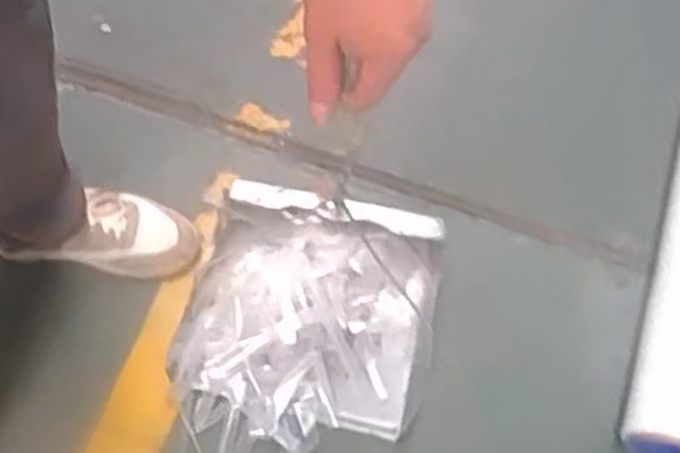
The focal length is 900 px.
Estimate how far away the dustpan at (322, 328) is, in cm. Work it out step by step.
Opposite edges: (312, 192), (266, 440)
Physical size ≈ 28.7 cm
Size in pixels = √((312 - 266)² + (440 - 192)²) = 252 px
Depth = focal length × physical size / size in pixels = 900 × 28.7 / 252 = 102.5 cm
